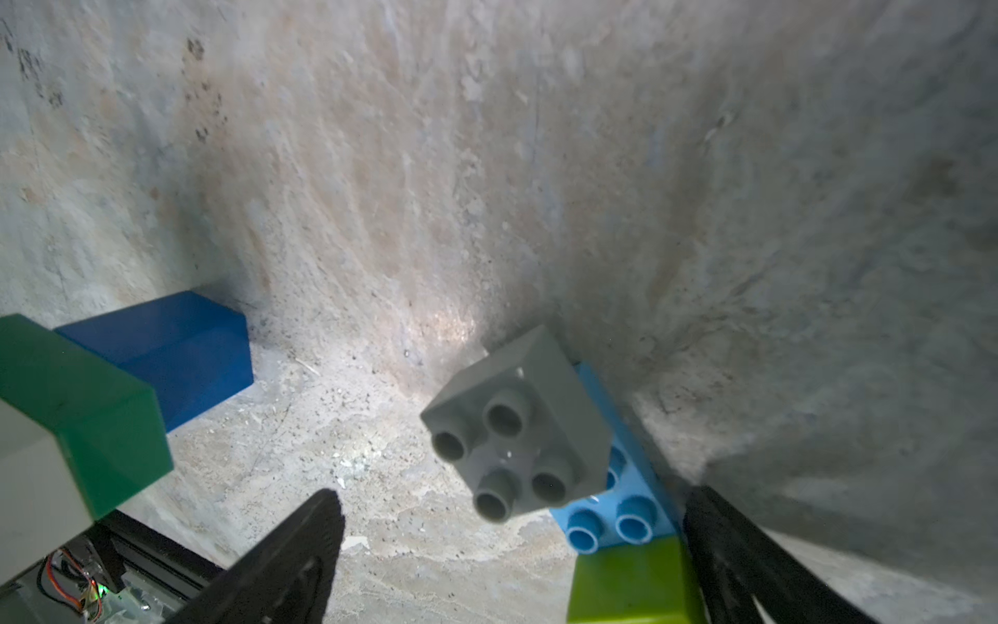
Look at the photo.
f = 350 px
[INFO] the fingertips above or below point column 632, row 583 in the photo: above
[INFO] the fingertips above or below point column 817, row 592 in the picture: above
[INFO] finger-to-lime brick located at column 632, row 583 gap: 3.4 centimeters
